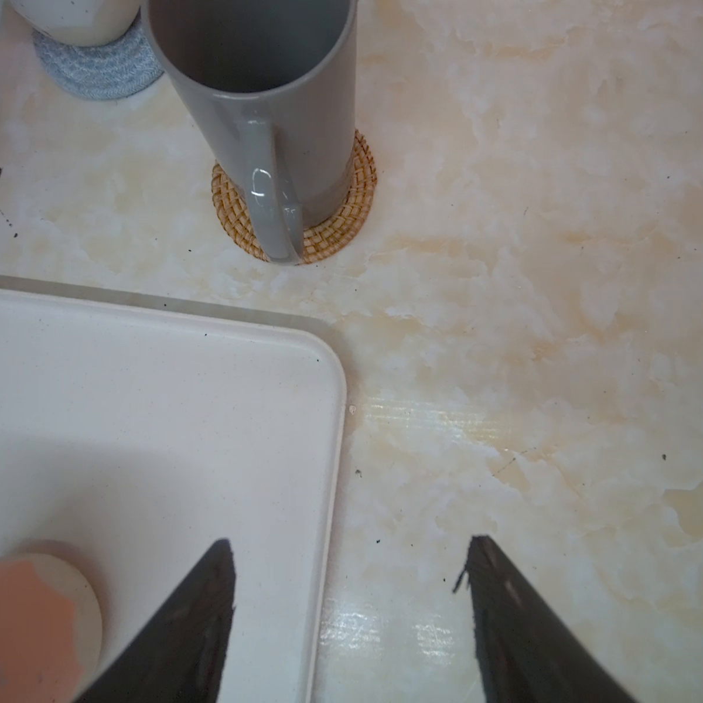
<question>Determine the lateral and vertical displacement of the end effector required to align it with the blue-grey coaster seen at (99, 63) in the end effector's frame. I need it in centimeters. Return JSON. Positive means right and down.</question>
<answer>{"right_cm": -16.9, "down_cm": -12.1}</answer>
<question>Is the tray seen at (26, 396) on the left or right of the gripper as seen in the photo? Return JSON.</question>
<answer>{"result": "left"}</answer>
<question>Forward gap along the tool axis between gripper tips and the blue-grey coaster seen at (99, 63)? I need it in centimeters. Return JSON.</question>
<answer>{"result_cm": 26.2}</answer>
